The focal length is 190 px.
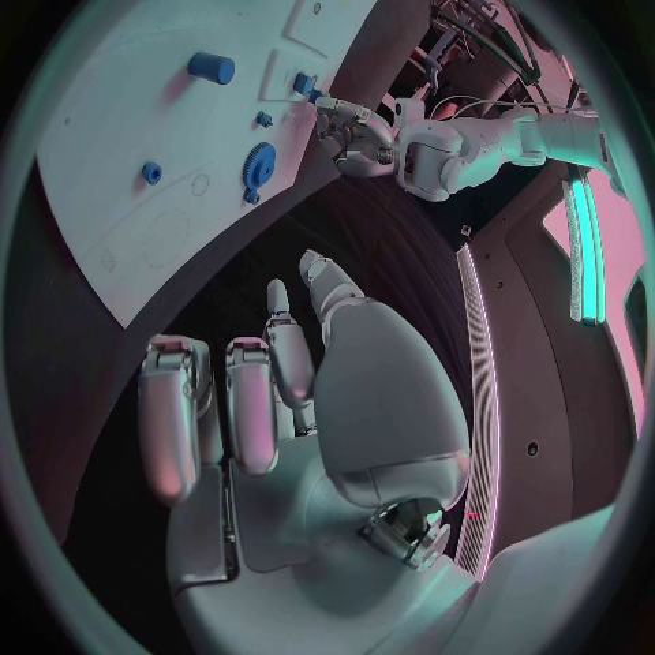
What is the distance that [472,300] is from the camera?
2066 millimetres

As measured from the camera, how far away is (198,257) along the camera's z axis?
245 millimetres

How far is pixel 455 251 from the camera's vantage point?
2.74 meters

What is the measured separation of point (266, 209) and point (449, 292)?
2182 millimetres

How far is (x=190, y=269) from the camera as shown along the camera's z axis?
23.9 centimetres

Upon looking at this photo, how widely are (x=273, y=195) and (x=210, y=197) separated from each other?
0.17 meters

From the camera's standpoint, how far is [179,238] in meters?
0.17

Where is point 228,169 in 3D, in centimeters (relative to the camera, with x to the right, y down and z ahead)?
(-11.7, -15.7, 18.1)

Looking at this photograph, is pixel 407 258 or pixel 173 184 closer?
pixel 173 184

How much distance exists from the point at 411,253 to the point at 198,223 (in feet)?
5.51

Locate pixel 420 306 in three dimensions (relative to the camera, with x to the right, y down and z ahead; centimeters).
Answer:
(76.4, -12.1, 129.9)

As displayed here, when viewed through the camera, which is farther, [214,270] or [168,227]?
[214,270]

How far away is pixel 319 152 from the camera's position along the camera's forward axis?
38.8 cm

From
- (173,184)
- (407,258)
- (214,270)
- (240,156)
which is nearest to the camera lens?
(173,184)

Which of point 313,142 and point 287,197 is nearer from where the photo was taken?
point 313,142

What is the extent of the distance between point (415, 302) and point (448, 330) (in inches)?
22.54

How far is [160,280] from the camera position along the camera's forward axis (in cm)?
18.0

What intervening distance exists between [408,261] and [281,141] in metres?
1.43

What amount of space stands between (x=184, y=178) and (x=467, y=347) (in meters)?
2.44

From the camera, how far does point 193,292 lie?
0.27 metres

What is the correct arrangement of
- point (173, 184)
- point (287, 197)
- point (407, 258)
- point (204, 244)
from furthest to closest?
point (407, 258), point (287, 197), point (204, 244), point (173, 184)

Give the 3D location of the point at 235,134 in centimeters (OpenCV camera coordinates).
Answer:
(-9.9, -17.5, 15.2)

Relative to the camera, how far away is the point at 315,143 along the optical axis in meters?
0.34
